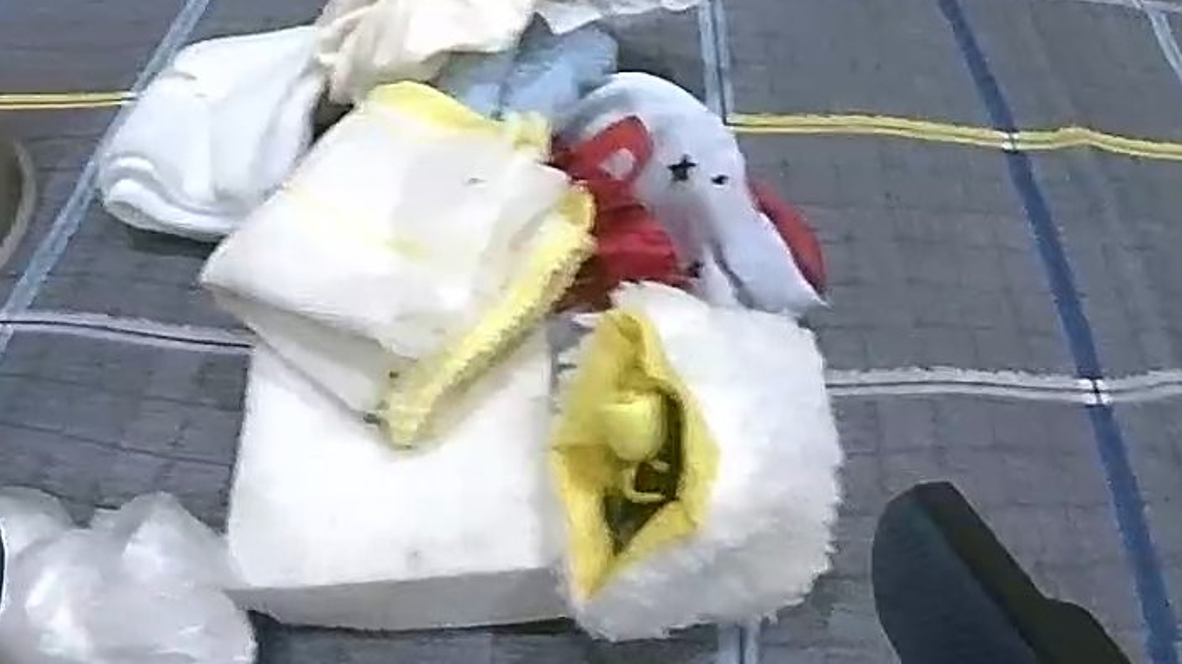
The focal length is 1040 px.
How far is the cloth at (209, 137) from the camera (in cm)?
32.8
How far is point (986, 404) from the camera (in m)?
0.243
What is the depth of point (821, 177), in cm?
31.6
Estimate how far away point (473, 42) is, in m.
0.271
